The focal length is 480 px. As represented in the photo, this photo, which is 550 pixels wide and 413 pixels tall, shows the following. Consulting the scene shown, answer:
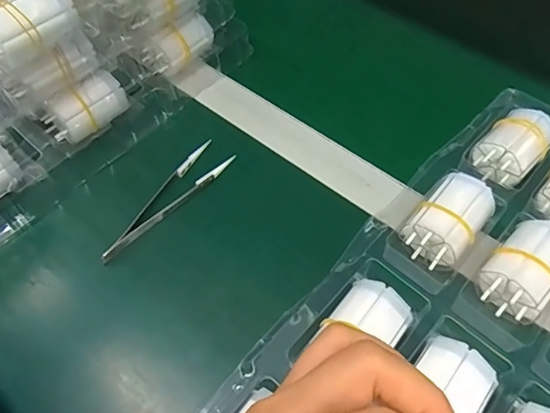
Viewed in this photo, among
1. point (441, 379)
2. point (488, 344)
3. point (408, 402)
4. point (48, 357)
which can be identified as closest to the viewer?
point (408, 402)

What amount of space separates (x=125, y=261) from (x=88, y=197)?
3.56 inches

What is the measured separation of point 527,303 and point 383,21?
108.6cm

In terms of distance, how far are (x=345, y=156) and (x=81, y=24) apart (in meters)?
0.23

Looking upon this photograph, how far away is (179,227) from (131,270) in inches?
2.41

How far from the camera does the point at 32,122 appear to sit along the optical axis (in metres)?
0.34

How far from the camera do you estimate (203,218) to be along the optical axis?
476 millimetres

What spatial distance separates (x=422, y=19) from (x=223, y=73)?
3.126 feet

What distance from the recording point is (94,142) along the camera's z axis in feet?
1.27

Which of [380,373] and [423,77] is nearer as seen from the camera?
[380,373]

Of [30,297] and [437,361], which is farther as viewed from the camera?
[30,297]

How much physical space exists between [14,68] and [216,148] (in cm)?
19.0

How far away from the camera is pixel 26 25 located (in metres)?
0.29

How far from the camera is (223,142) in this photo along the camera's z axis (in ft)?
1.46

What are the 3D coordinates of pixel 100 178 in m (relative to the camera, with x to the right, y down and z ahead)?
(-0.140, -0.023, 0.373)

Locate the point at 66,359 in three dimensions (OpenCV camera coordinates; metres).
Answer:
(-0.197, 0.144, 0.450)

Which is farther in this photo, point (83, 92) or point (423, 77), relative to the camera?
point (423, 77)

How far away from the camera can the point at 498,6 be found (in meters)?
1.21

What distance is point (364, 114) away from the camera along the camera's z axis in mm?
1311

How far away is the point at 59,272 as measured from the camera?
1.354ft

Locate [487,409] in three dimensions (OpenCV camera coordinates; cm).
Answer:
(11.2, 10.7, 26.6)

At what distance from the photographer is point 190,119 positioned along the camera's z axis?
0.41 meters

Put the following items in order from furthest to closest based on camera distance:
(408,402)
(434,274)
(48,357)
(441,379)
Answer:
(48,357), (434,274), (441,379), (408,402)
